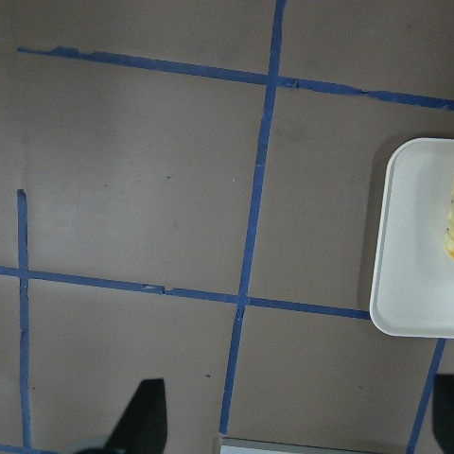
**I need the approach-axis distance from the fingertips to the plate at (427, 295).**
0.334 m

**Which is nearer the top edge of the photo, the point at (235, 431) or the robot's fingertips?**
The robot's fingertips

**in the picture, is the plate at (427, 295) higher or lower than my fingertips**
Higher

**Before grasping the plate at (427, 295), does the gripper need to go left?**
No

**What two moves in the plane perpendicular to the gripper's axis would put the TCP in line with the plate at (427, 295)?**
Right: 0.171 m and down: 0.057 m

